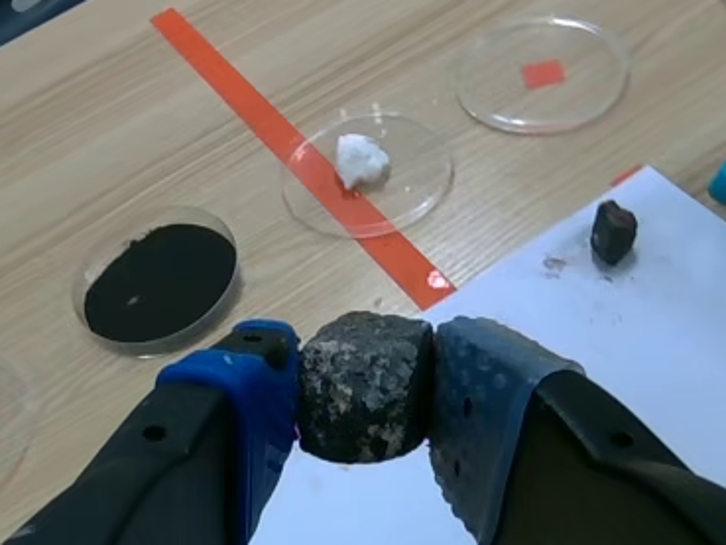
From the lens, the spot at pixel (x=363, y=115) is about 45.6 centimetres away.
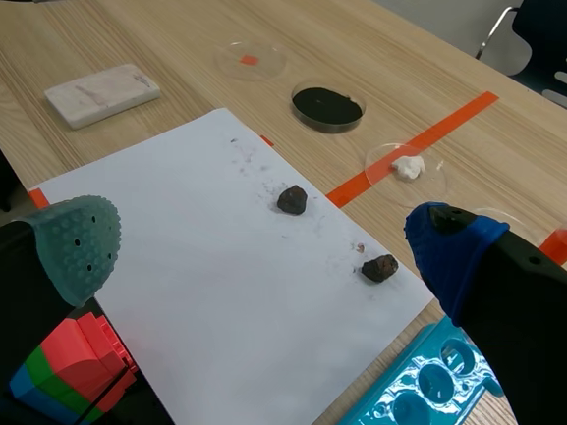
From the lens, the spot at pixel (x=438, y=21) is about 112.6 centimetres away.
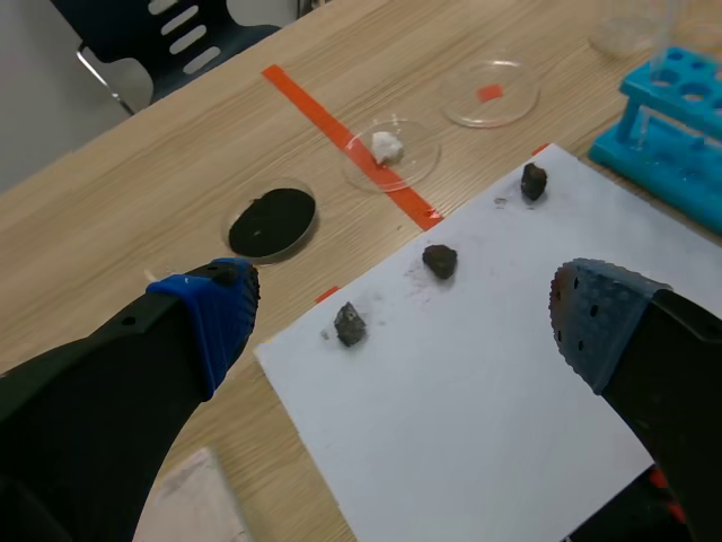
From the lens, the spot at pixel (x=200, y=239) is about 40.5 centimetres away.
